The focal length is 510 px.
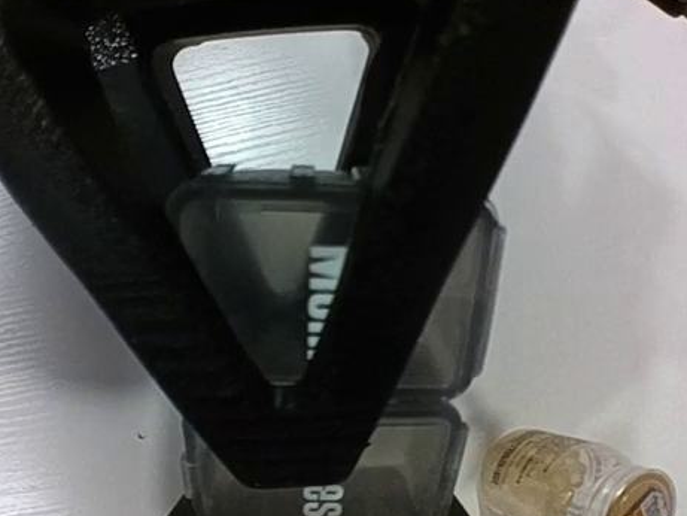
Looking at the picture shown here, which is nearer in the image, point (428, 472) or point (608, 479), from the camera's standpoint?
point (428, 472)

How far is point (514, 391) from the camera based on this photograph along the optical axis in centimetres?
24.7

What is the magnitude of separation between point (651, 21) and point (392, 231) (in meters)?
0.414

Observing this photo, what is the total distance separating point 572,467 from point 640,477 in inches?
1.23

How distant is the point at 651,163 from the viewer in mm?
297

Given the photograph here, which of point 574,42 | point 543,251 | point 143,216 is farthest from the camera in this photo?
point 574,42

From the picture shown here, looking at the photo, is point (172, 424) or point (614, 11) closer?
point (172, 424)

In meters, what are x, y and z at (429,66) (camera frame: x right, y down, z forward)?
(0.008, -0.017, 0.042)

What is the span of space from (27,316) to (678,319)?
1.216 ft

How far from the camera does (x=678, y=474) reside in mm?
263

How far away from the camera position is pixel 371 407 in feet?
0.184

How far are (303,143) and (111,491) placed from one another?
0.189 metres

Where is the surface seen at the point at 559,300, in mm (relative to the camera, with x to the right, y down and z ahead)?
(118, 23, 262)

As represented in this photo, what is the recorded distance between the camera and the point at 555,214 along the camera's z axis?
271 mm

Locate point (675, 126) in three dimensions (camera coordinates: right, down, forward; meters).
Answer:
(0.243, -0.094, 0.310)

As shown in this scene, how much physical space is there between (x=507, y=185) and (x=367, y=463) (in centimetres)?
23.0

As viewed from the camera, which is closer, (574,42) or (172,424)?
(172,424)

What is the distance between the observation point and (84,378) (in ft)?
0.674

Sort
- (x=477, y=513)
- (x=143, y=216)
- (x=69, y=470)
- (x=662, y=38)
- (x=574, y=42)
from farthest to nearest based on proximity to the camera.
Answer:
(x=662, y=38) → (x=574, y=42) → (x=477, y=513) → (x=69, y=470) → (x=143, y=216)

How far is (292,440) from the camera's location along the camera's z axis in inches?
2.40

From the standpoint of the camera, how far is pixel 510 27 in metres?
0.039

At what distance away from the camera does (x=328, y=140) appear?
0.249m

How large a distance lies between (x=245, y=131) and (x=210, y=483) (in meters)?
0.202
